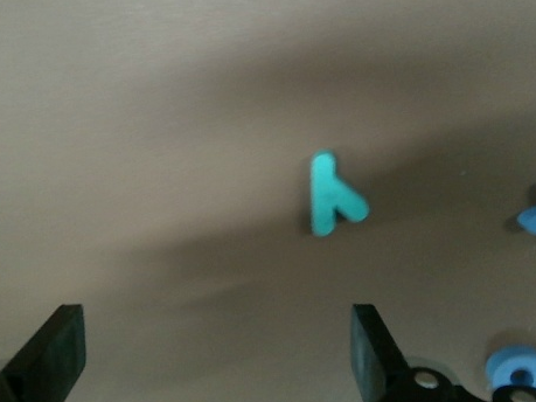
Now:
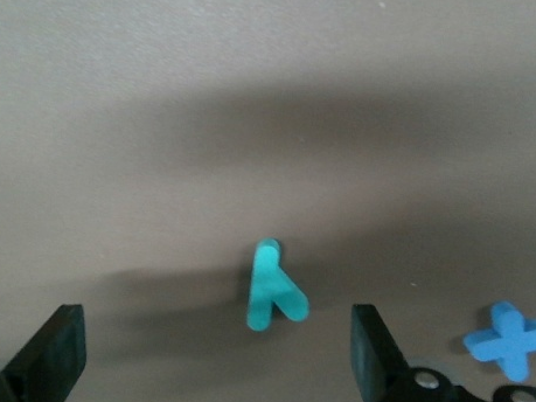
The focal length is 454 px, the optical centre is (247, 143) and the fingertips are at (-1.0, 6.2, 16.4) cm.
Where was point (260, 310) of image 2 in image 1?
[323, 216]
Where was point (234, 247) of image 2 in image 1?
[291, 164]
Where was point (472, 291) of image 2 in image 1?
[521, 172]
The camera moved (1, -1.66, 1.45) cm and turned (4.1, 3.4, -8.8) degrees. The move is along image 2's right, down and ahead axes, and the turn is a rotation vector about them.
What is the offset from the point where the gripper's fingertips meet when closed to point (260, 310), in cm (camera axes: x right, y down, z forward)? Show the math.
Same point in image 1: (323, 216)
Lens distortion: small
With the camera's turn undone = (323, 216) rotated by (-4.1, -3.4, 8.8) degrees = (282, 258)
Parallax in y = 258 − 310 = -52 px
Pixels from centre = 258 − 143 = 115 px
Depth = (focal length × move down − pixels from centre × move ahead) ÷ parallax = (454 × (-1.66) − 115 × 1.45) ÷ (-52) = (-753.64 − 166.75) ÷ (-52) = -920.39 ÷ (-52) = 17.7 cm
Right of the camera = (x − centre x) × depth ÷ focal length = (260 − 247) × 17.7 ÷ 454 = 0.5 cm
Down from the camera = (y − centre y) × depth ÷ focal length = (310 − 143) × 17.7 ÷ 454 = 6.5 cm
Offset = (right, down, depth) − fingertips = (0.5, 6.5, 17.7) − (-1.0, 6.2, 16.4) = (1.5, 0.3, 1.3) cm
Between the fingers? maybe
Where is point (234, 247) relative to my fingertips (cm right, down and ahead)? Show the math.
Same point in image 1: (291, 164)
Lens distortion: small
With the camera's turn undone = (291, 164) rotated by (-4.1, -3.4, 8.8) degrees = (258, 201)
Parallax in y = 201 − 247 = -46 px
Pixels from centre = 201 − 143 = 58 px
Depth = (focal length × move down − pixels from centre × move ahead) ÷ parallax = (454 × (-1.66) − 58 × 1.45) ÷ (-46) = (-753.64 − 84.1) ÷ (-46) = -837.74 ÷ (-46) = 18.2 cm
Right of the camera = (x − centre x) × depth ÷ focal length = (234 − 247) × 18.2 ÷ 454 = -0.5 cm
Down from the camera = (y − centre y) × depth ÷ focal length = (247 − 143) × 18.2 ÷ 454 = 4.2 cm
Offset = (right, down, depth) − fingertips = (-0.5, 4.2, 18.2) − (-1.0, 6.2, 16.4) = (0.5, -2.0, 1.8) cm
Between the fingers? no
